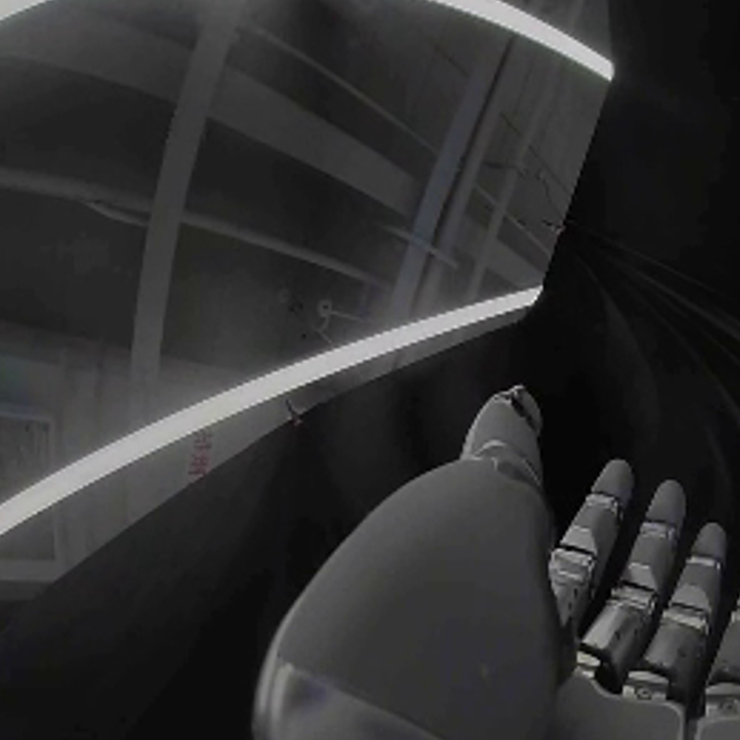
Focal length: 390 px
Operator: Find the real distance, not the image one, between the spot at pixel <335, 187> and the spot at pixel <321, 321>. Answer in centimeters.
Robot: 78.0
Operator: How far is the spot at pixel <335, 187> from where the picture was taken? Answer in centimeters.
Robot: 253.9
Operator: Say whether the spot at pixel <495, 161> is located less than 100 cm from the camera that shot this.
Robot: No.
